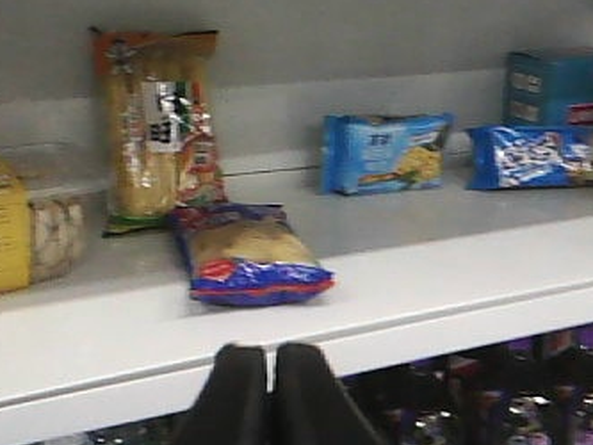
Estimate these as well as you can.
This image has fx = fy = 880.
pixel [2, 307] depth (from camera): 26.7 in
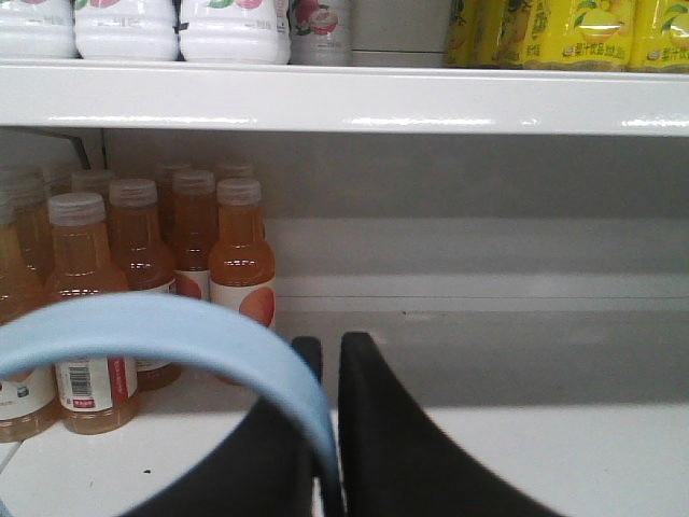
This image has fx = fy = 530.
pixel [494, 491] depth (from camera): 2.5 in
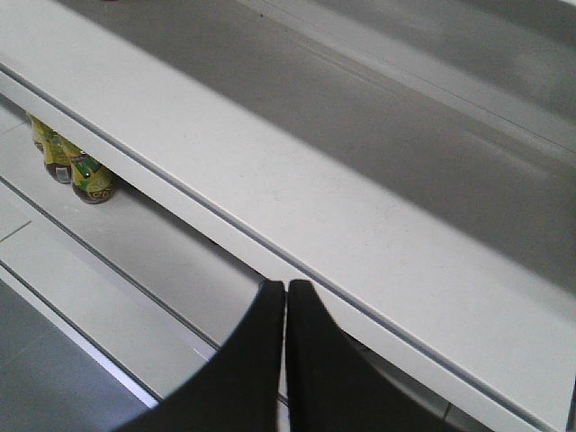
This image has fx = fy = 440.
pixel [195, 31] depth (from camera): 23.4 in
